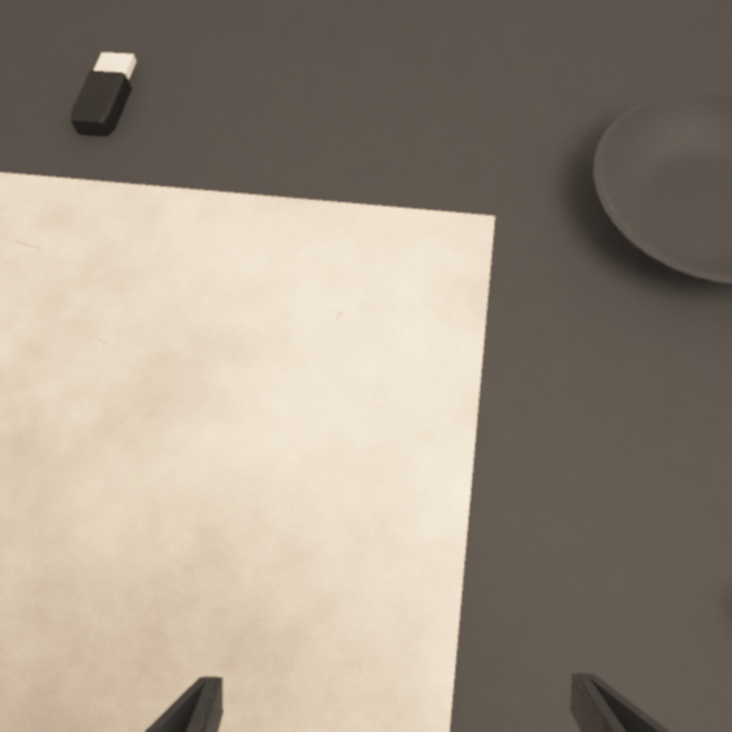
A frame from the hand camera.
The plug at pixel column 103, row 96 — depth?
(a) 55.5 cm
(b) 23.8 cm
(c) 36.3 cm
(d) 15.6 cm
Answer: c
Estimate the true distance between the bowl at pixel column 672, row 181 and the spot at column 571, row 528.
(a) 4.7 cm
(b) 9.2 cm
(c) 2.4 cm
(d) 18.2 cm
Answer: d
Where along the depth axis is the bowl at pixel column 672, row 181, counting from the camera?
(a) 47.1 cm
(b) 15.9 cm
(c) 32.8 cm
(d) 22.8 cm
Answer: c
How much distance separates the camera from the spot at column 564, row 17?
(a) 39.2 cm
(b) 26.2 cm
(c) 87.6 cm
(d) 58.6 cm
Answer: a
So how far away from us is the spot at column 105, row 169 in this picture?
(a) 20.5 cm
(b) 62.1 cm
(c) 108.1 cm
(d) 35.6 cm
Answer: d
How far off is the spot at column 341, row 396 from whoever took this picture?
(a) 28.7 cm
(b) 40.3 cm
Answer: a
